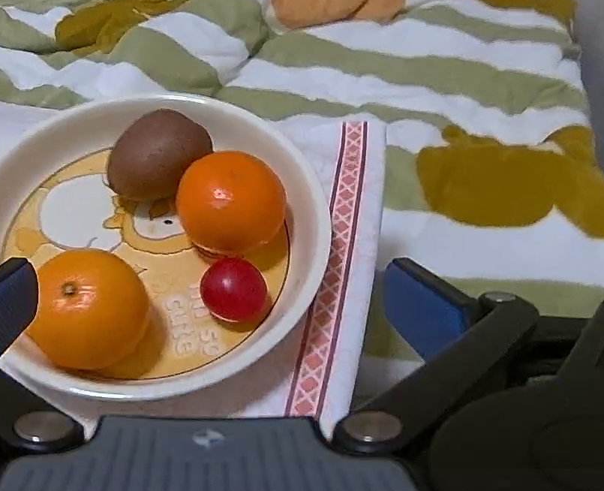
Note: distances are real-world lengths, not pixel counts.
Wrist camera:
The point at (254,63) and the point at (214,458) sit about 71.9 cm from each other.
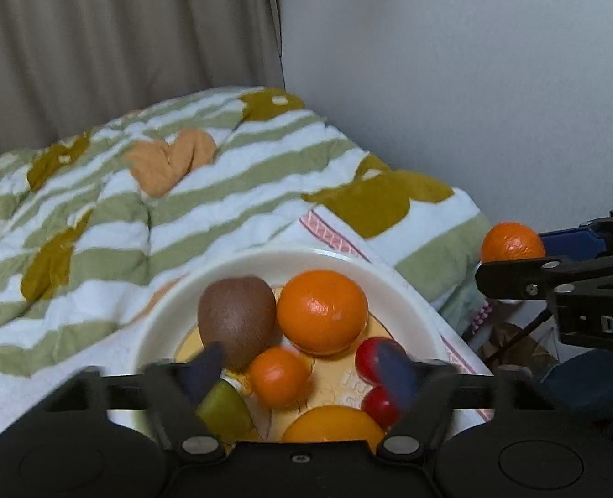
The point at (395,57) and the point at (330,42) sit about 25.2 cm from each other.
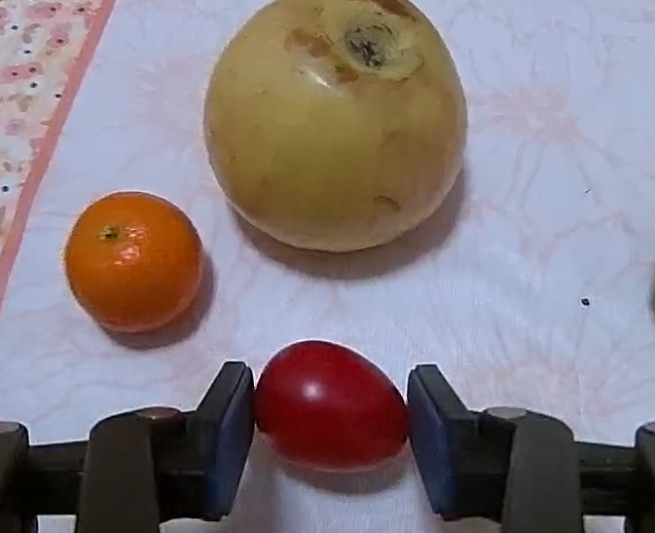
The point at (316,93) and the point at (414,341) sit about 7.2 cm from each other.
